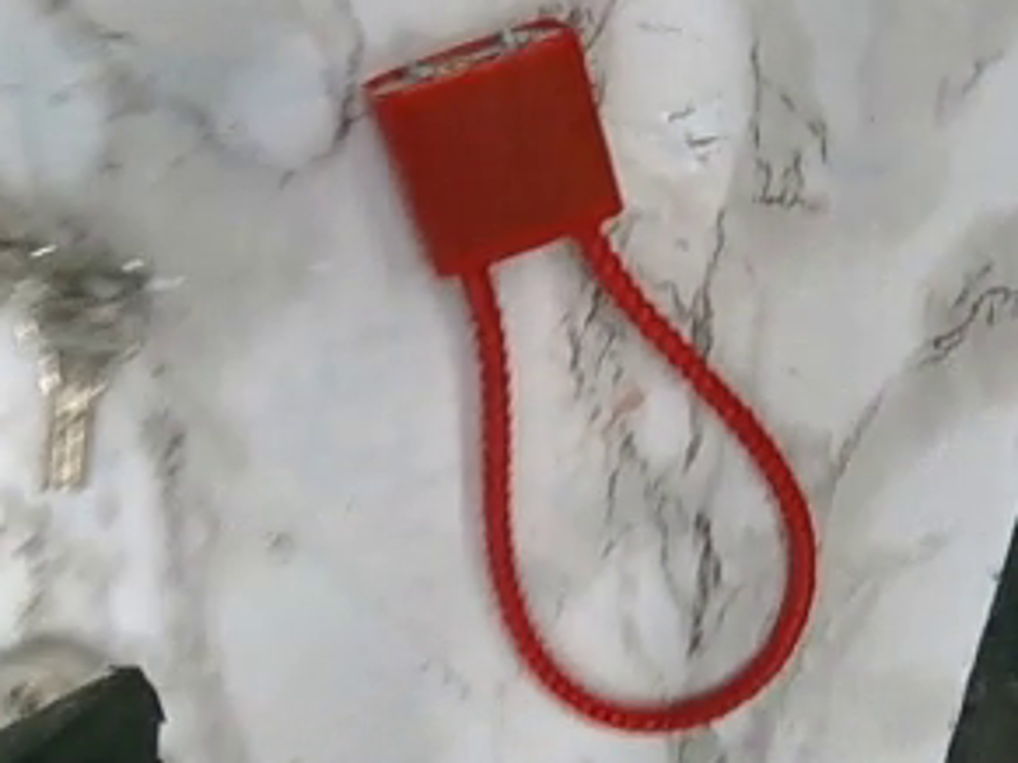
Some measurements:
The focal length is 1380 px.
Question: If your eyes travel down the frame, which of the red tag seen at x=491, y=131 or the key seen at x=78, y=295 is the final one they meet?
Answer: the key

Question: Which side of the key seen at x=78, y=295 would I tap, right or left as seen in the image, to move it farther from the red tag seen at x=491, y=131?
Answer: right

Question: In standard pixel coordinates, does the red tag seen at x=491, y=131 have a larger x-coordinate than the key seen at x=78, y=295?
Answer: yes

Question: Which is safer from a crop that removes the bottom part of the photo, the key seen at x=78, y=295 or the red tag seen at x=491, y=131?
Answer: the red tag

